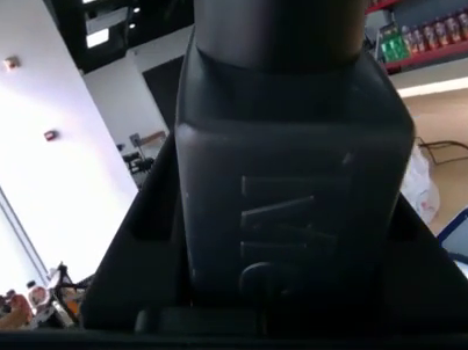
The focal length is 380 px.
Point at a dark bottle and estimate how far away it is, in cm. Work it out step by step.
Pixel: (289, 100)
Opposite edges: (177, 125), (412, 136)
Span in the image = √((412 - 177)² + (136 - 125)²) = 235 px
True span ≈ 3.5 cm
Depth = focal length · true span / span in the image = 380 · 3.5 / 235 = 5.7 cm
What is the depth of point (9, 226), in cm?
317.8
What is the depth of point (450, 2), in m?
2.371
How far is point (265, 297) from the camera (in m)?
0.073
